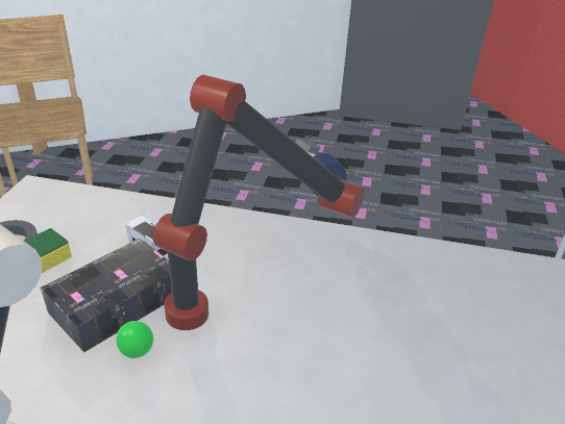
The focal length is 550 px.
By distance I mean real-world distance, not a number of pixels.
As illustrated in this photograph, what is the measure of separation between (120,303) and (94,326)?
5.2 centimetres

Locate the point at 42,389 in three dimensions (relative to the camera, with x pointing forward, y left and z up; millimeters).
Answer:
(779, 352, -260)

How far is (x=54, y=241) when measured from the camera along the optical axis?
999 millimetres

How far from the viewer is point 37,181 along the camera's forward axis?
48.78 inches

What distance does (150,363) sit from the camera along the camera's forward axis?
0.829 m

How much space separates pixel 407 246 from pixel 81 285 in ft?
2.014

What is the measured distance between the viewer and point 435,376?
836 mm

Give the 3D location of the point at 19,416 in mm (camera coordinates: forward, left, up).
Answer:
(741, 368, -286)

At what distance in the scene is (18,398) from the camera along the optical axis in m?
0.764

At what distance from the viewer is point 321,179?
2.926 feet

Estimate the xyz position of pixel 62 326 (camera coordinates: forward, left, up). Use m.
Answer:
(0.871, 0.359, -0.187)

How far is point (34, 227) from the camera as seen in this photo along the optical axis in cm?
105.7

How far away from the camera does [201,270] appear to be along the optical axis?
3.317ft

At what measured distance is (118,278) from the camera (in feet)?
2.935

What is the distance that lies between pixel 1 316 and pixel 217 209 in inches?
25.04
